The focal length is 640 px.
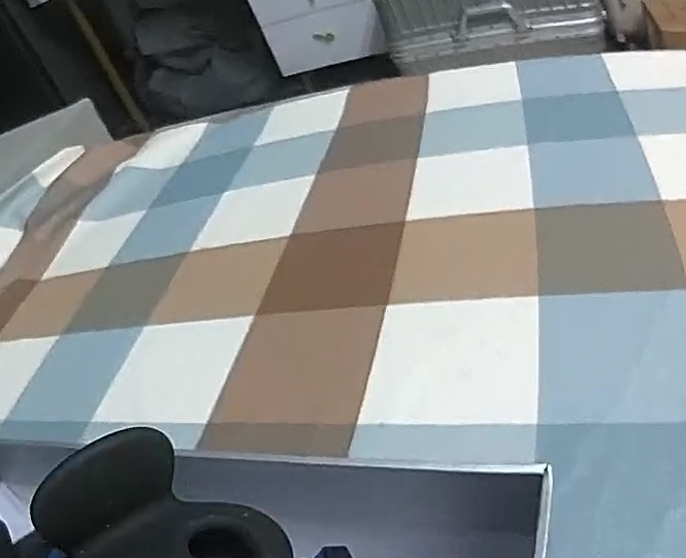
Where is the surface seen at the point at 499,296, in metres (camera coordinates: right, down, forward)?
(0.063, 0.005, 0.252)

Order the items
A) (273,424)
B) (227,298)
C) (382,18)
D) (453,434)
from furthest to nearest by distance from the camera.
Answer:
1. (382,18)
2. (227,298)
3. (273,424)
4. (453,434)

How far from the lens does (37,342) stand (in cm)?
33.4

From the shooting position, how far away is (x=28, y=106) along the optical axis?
5.961 feet

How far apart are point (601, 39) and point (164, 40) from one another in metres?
1.238

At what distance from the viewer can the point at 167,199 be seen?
426 millimetres

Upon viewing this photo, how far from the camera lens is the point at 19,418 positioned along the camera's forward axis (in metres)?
0.283

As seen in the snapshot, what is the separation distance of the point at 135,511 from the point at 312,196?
27.3 cm

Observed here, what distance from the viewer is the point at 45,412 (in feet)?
0.919

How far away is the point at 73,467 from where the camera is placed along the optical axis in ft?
0.328

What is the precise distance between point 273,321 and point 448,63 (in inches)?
45.54

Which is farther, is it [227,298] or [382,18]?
[382,18]

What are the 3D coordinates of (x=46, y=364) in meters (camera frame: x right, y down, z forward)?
(-0.158, 0.044, 0.313)

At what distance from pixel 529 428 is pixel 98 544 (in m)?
0.144

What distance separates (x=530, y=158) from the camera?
327mm

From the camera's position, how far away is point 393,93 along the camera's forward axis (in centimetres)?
45.0

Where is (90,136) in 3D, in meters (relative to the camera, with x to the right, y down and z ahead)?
(-0.236, -0.145, 0.575)

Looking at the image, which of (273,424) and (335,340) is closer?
(273,424)

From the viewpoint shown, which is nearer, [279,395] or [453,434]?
[453,434]

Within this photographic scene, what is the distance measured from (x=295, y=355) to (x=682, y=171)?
0.695ft

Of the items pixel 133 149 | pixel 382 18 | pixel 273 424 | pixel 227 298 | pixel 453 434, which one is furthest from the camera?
pixel 382 18

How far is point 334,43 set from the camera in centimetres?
159.7

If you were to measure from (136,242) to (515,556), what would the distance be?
32.1 centimetres
